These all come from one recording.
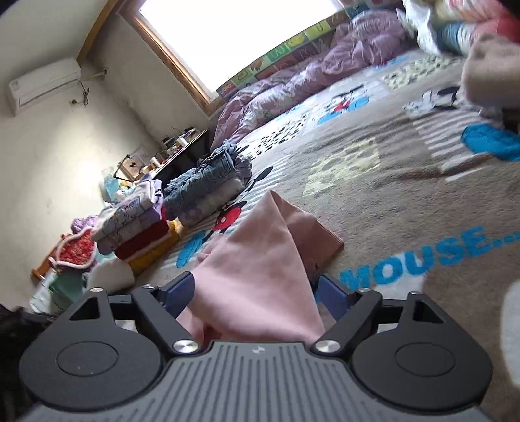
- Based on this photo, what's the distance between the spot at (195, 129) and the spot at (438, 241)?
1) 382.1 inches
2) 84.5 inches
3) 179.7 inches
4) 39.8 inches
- 2
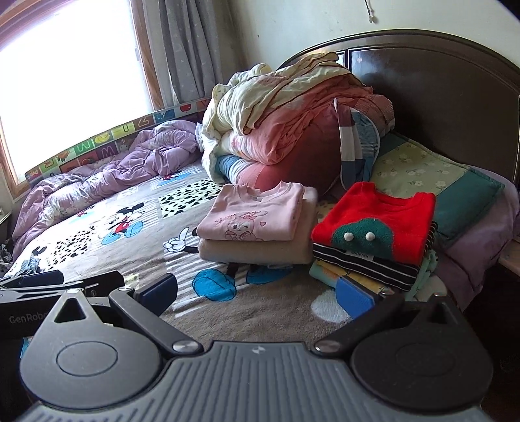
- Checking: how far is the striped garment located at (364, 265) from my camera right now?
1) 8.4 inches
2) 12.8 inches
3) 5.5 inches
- 2
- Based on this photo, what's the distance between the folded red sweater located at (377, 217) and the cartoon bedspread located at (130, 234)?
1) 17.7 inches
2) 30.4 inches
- 2
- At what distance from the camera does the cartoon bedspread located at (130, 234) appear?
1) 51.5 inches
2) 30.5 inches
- 2
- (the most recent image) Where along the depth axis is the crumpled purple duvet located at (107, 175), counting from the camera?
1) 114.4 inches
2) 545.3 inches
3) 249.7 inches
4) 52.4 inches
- 4
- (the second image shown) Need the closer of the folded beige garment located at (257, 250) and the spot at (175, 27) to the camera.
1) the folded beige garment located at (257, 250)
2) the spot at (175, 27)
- 1
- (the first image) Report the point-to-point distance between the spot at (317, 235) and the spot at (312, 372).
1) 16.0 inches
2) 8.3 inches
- 2
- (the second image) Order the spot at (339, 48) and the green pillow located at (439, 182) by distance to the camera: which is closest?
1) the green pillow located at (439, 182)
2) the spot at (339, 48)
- 1
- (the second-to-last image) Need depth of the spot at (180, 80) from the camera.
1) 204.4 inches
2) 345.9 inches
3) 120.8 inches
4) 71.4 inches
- 4
